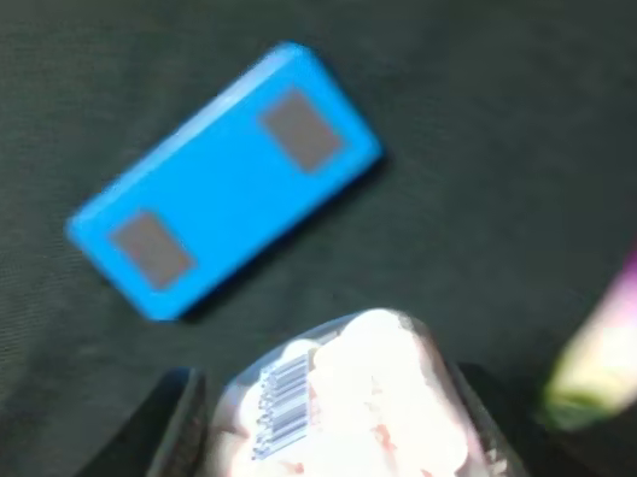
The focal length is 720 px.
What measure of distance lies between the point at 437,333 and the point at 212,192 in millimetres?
117

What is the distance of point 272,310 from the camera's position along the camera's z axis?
1.015 ft

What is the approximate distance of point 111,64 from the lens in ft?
0.940

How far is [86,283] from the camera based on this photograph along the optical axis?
0.994 ft

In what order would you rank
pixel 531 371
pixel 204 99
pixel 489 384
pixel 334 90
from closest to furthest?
pixel 489 384
pixel 334 90
pixel 204 99
pixel 531 371

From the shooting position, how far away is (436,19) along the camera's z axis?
289 millimetres

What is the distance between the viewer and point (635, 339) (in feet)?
0.936

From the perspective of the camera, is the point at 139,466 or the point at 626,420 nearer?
the point at 139,466

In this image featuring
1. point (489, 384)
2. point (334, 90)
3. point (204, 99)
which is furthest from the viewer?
point (204, 99)

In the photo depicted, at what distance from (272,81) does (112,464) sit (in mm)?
192

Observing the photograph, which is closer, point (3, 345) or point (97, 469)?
point (97, 469)

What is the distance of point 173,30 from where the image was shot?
0.285 metres

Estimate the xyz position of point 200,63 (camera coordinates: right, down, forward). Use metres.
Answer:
(-0.047, -0.070, 0.287)

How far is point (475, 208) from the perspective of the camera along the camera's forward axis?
0.999ft

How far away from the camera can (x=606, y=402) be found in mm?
295

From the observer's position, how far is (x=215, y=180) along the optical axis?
26.7cm

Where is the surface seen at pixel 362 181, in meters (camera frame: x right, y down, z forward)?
(0.018, -0.024, 0.300)

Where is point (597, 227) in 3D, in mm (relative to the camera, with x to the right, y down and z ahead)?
(115, -5, 308)

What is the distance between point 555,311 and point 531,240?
3.3 cm

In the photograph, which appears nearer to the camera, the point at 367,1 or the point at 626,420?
the point at 367,1

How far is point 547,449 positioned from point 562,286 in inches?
9.04

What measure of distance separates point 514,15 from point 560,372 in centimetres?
14.6

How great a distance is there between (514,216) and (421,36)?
0.083 metres
